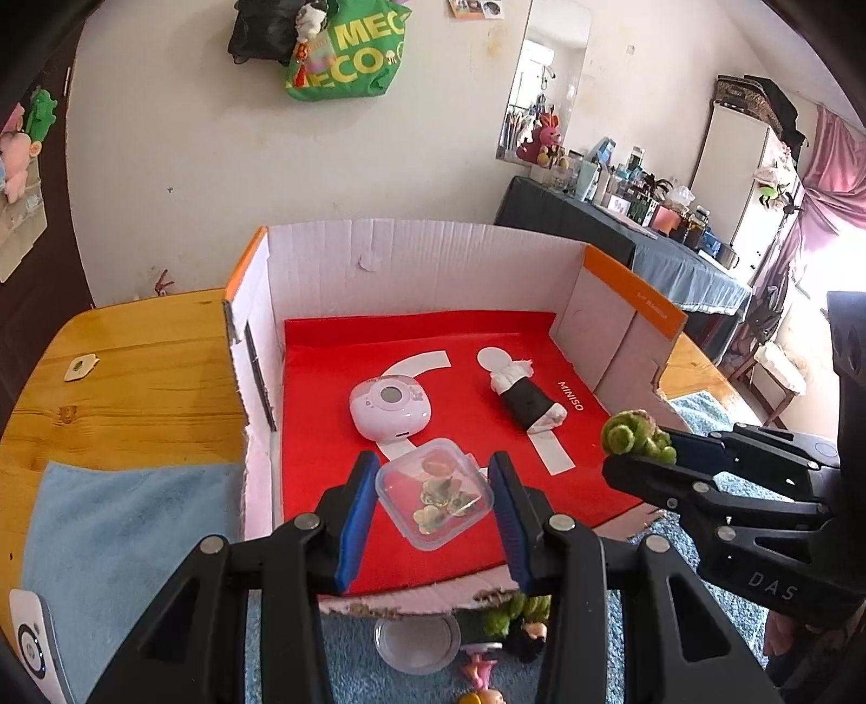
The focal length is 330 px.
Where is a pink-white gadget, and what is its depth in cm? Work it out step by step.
Pixel: (389, 406)
Opposite edges: (352, 417), (428, 398)
Span in the image = sqrt((428 - 352)**2 + (417 - 398)**2) = 78 px
Real span ~ 5.1 cm
Depth = focal length * real span / span in the image = 330 * 5.1 / 78 = 21.6 cm
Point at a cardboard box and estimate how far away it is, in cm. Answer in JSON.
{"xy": [615, 328], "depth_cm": 25.5}
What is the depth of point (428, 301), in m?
0.277
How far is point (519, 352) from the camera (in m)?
0.304
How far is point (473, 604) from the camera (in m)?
0.111
